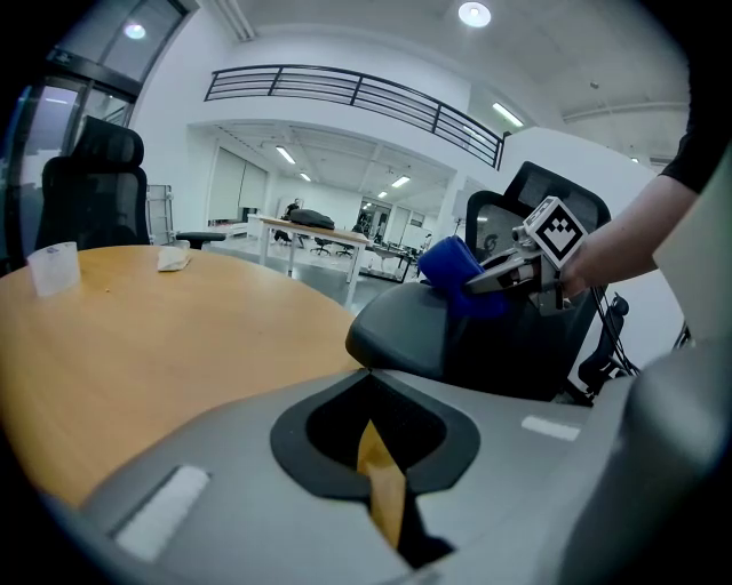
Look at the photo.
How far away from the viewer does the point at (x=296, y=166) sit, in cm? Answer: 420.1 cm
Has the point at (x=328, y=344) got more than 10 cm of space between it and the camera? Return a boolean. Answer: true
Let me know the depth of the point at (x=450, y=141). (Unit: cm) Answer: 245.6 cm
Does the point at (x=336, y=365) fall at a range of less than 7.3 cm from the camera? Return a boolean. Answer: false
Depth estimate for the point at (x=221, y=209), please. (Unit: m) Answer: 3.591 m
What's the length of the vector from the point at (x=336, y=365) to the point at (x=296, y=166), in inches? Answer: 228.2 in
